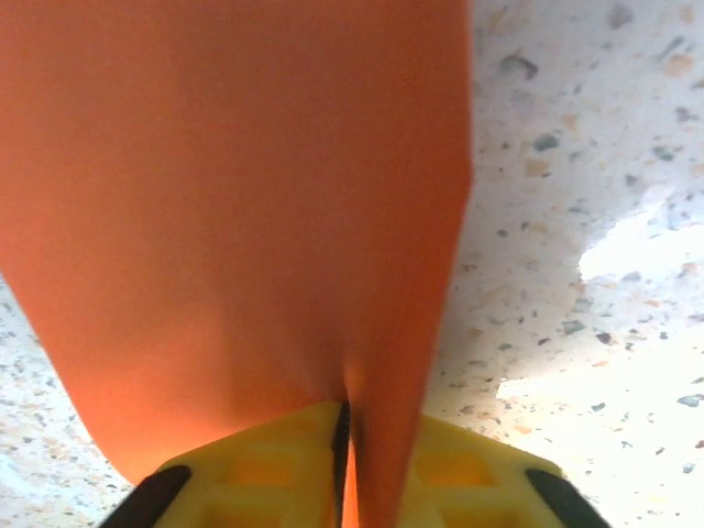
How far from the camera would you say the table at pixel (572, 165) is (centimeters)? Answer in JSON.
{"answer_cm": 5.8}
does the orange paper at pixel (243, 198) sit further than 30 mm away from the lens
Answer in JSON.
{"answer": true}
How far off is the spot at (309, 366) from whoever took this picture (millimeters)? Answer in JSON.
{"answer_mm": 84}
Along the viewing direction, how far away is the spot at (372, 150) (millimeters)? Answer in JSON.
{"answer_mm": 62}
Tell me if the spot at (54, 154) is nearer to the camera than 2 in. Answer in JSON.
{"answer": false}
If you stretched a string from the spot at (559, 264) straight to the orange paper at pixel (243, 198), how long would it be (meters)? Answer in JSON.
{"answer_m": 0.051}
